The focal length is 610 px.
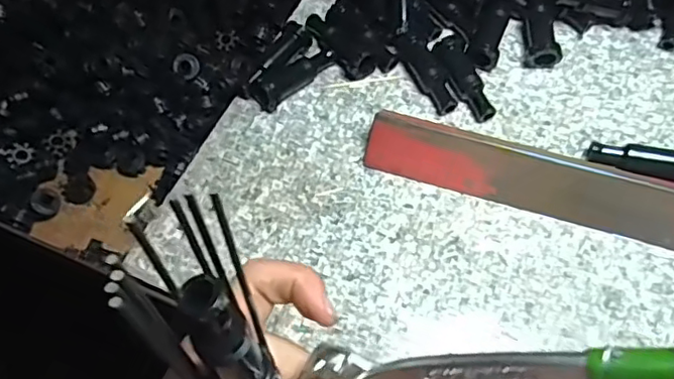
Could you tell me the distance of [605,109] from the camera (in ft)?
1.43

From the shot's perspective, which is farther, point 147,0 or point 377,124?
point 147,0

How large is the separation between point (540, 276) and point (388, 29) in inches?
8.18

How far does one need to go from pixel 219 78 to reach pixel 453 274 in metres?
0.22

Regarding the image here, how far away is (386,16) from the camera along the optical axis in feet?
1.48

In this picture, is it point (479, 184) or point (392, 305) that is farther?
point (479, 184)

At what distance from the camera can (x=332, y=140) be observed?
0.42 m

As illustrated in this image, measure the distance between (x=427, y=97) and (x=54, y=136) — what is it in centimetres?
26.8

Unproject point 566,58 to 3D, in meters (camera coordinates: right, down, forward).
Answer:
(0.174, -0.099, 0.459)

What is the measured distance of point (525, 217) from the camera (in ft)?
1.27

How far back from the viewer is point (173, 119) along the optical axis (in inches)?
17.20

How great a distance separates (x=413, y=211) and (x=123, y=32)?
24.8 centimetres

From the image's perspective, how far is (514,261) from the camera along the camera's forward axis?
371mm

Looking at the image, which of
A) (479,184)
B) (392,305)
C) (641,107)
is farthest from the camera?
(641,107)

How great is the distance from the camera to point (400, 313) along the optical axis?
35.3cm

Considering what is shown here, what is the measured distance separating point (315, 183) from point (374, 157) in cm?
4.4

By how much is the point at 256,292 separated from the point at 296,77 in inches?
9.34

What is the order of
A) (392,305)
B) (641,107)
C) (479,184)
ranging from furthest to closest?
1. (641,107)
2. (479,184)
3. (392,305)

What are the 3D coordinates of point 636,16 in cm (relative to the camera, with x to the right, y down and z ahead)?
(23.1, -13.4, 46.7)

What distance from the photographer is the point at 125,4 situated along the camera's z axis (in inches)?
18.15

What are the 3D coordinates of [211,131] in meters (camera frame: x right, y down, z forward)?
(-0.087, -0.040, 0.420)

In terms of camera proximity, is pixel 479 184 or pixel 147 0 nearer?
pixel 479 184

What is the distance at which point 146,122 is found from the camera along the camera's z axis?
1.441 feet
